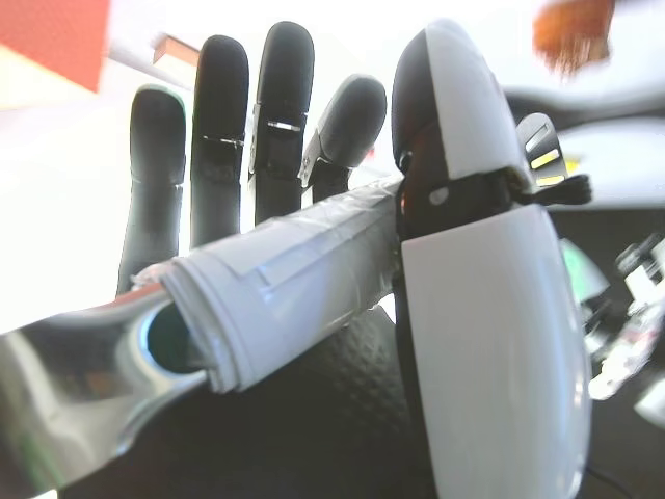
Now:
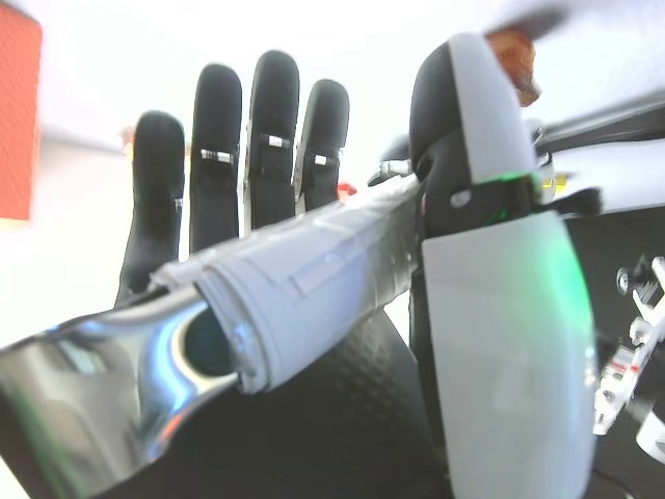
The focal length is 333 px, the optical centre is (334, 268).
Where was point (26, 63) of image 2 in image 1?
out of view
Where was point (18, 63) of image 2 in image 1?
out of view
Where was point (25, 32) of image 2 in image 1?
out of view
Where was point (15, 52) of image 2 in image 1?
out of view
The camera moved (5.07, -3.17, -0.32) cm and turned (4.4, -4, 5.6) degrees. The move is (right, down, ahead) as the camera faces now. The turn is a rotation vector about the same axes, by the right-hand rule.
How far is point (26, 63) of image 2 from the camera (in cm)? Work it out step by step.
Match in image 1: out of view, so can't triangulate
Depth ~ 15.5 cm
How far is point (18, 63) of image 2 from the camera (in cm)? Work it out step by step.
Match in image 1: out of view, so can't triangulate
Depth ~ 15.2 cm
